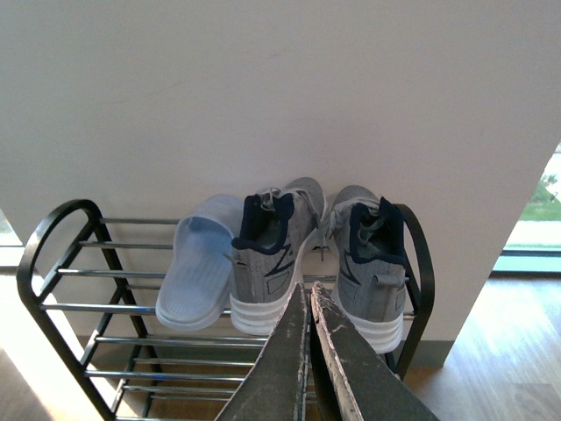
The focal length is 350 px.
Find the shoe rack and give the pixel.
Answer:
[106,307]

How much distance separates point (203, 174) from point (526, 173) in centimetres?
49.7

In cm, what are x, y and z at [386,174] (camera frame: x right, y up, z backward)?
(16.3, 6.2, -53.9)

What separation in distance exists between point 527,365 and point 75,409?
1.176m

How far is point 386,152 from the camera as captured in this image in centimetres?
51.7

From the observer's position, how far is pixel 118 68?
1.517 ft

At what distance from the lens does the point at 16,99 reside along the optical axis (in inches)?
19.48

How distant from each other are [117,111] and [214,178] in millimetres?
167

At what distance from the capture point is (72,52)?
452 millimetres

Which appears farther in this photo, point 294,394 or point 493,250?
point 493,250

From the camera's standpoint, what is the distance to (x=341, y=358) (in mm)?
69

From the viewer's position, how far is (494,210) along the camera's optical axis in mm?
571

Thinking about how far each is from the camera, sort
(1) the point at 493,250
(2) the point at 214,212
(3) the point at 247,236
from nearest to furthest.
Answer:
(3) the point at 247,236 → (2) the point at 214,212 → (1) the point at 493,250

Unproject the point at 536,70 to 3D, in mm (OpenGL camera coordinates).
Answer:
(326, 183, -439)

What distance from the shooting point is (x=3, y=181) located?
57.9 cm

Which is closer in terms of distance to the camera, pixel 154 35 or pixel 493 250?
pixel 154 35

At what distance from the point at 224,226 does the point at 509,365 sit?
3.029 feet

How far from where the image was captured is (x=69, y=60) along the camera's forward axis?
459 mm

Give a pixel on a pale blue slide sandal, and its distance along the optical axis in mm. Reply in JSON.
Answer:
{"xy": [195, 273], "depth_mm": 443}
